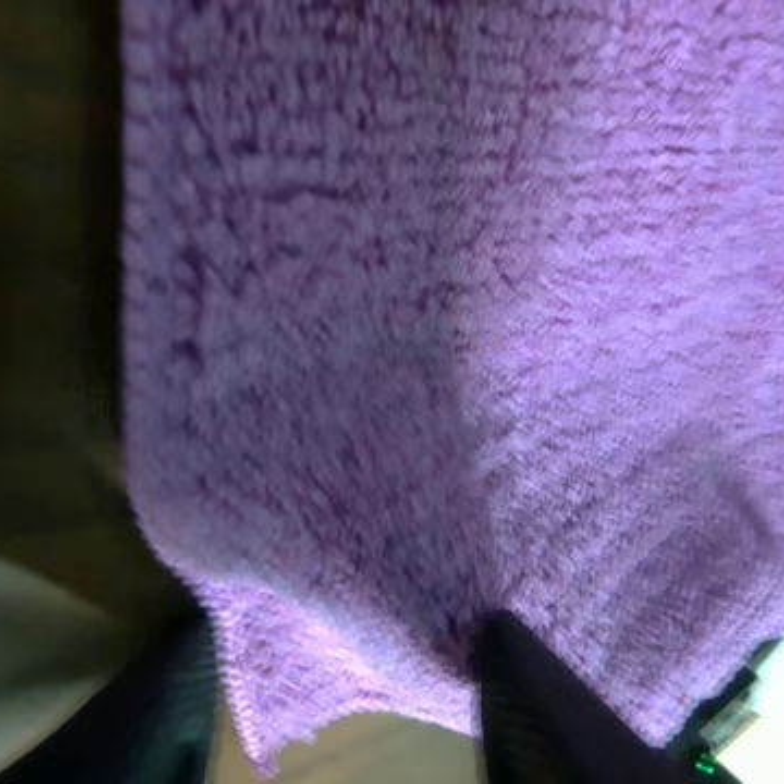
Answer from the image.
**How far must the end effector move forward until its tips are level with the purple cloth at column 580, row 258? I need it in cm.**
~2.4 cm

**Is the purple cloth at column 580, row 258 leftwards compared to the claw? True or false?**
False

